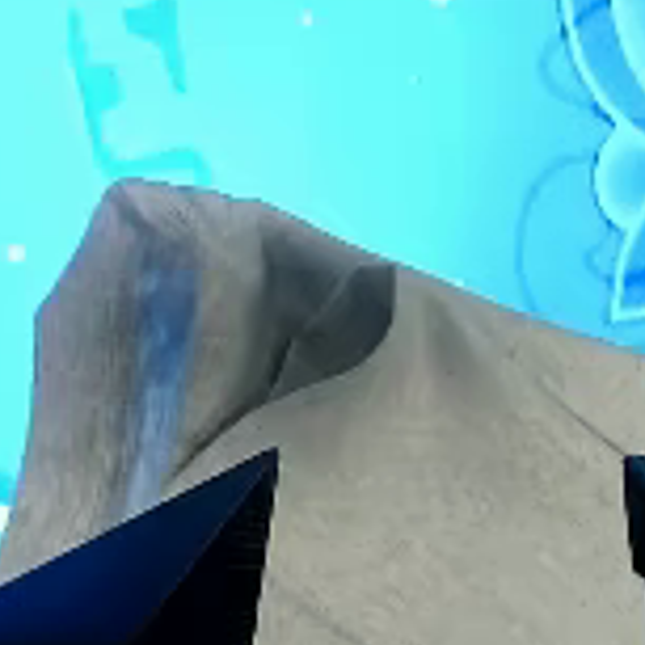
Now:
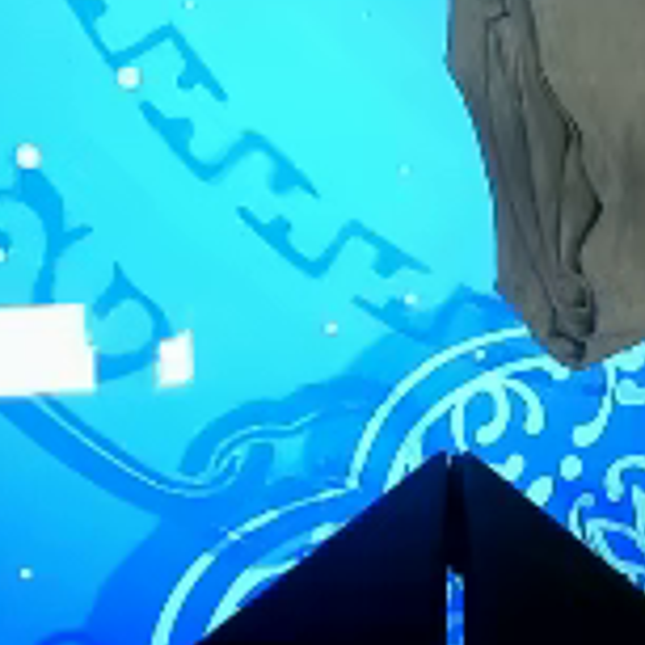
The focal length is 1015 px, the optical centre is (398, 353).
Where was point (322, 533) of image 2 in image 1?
out of view
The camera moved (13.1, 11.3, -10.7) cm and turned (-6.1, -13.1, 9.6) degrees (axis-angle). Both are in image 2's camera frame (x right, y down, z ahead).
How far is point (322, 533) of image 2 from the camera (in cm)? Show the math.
Same point in image 1: out of view, so can't triangulate
Estimated depth: about 49.7 cm
